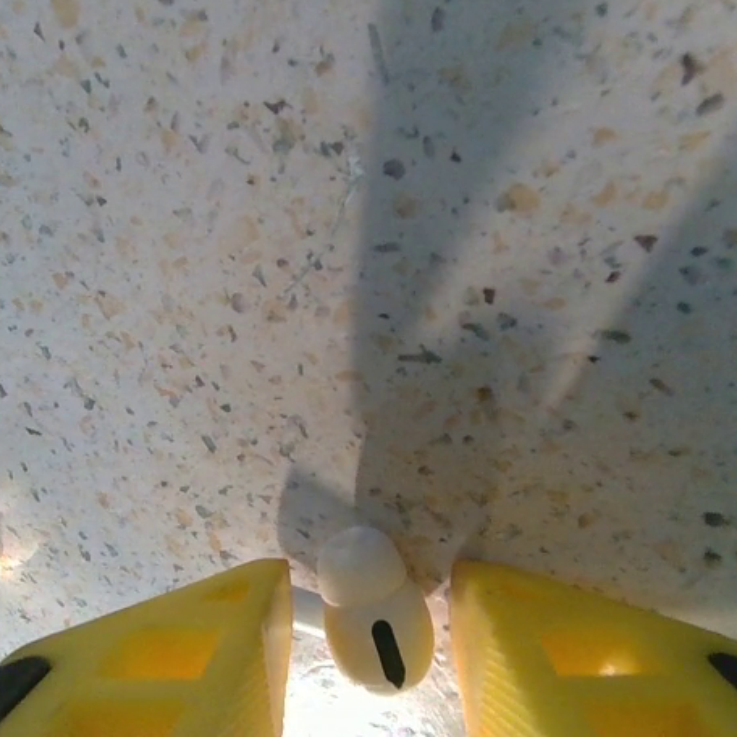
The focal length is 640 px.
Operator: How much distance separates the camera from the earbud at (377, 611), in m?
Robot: about 0.086 metres
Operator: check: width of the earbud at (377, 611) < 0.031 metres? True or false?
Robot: true
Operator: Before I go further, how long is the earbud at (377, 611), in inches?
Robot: about 0.9 inches
